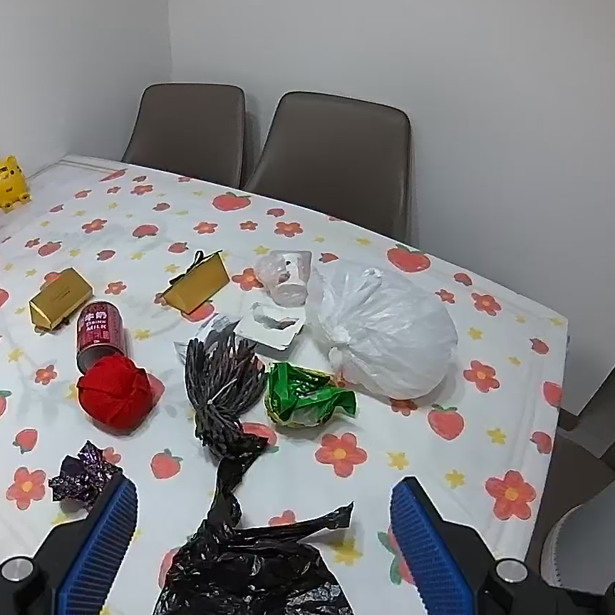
The breadth of the green wrapper is about 6.6 centimeters.
Seen from the camera, the knotted white bag @ (389, 335) lies at a depth of 45.9 centimeters.
The scene depth at the black plastic bag @ (250, 606) is 33.9 centimeters.
